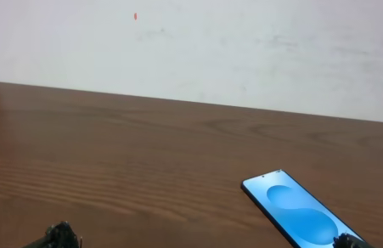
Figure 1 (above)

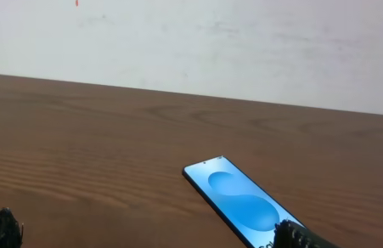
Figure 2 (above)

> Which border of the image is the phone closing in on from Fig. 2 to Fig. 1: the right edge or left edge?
right edge
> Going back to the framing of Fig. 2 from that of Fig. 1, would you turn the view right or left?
right
